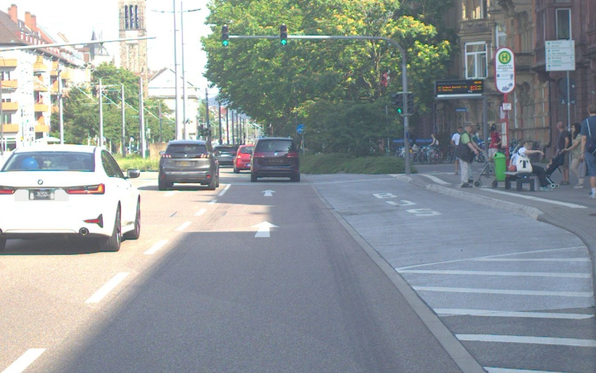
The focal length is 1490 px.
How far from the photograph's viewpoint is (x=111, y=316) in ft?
41.5

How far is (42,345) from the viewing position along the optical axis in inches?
431

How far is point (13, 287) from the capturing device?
1504 cm

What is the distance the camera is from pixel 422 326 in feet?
39.4

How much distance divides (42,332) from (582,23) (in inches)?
2106

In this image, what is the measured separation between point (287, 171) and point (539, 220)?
3100 centimetres

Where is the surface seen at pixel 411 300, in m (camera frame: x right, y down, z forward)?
(1.05, 1.04, 13.87)

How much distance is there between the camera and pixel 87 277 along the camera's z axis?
16.1 m

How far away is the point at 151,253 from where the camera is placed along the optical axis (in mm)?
19550

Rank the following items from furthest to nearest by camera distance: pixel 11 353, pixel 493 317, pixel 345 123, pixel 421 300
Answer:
pixel 345 123, pixel 421 300, pixel 493 317, pixel 11 353

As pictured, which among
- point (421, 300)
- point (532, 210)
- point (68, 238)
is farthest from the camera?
point (532, 210)

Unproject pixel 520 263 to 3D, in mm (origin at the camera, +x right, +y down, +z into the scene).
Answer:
(2520, 857, 16916)

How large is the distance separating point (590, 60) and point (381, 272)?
35.4 m

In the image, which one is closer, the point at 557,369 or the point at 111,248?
the point at 557,369

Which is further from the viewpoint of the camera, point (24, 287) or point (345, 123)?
point (345, 123)

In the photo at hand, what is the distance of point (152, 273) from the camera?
1666cm

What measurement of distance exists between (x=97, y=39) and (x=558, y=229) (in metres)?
38.0

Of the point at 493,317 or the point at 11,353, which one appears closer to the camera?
the point at 11,353

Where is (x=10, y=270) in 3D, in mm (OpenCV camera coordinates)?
(-3297, 952, 17134)

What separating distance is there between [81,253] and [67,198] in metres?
1.07

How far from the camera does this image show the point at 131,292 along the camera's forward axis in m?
14.7

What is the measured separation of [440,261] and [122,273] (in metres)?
3.78

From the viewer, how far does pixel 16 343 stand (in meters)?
11.0
